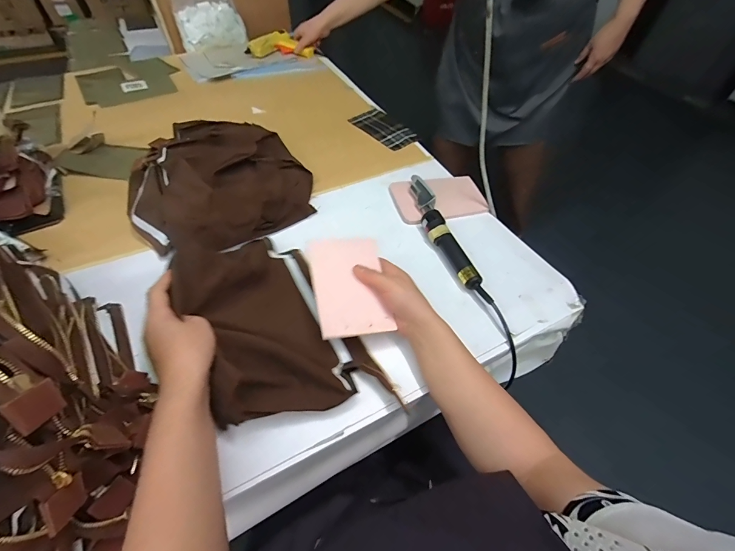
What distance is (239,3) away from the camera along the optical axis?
1.091 m

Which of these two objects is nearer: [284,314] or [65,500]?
[65,500]

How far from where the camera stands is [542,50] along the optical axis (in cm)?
93.1

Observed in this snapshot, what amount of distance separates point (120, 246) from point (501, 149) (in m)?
1.220

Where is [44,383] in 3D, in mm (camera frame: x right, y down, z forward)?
(-247, 83, 260)

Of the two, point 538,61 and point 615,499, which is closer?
point 615,499

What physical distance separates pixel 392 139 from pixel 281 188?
0.341 metres

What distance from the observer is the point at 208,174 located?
1.953ft

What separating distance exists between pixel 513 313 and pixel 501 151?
0.946 m

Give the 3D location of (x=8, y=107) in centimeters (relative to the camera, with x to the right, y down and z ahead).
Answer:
(-89.5, -41.9, 84.5)

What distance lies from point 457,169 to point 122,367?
1.182m

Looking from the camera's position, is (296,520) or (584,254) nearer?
(296,520)

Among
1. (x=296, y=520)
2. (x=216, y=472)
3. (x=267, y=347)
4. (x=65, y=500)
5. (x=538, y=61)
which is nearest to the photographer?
(x=65, y=500)

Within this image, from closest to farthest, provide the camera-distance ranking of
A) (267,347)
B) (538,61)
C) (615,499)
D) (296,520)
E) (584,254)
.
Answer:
(615,499)
(267,347)
(296,520)
(538,61)
(584,254)

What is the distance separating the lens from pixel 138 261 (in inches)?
21.99

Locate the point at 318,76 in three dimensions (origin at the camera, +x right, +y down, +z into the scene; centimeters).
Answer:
(-14.4, -58.7, 100.3)

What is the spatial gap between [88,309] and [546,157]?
1.415 meters

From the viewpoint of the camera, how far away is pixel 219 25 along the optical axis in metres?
1.026

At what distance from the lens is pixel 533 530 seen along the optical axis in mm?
255

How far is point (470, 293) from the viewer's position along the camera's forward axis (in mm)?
544

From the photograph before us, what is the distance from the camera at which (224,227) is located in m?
0.542

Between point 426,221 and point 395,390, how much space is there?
31.2cm

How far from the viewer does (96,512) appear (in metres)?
0.318
